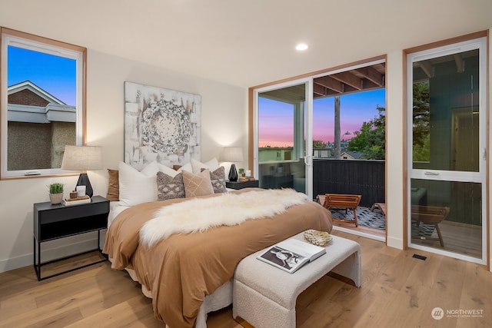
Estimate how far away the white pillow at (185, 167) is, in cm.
360.0
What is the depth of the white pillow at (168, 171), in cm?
329.7
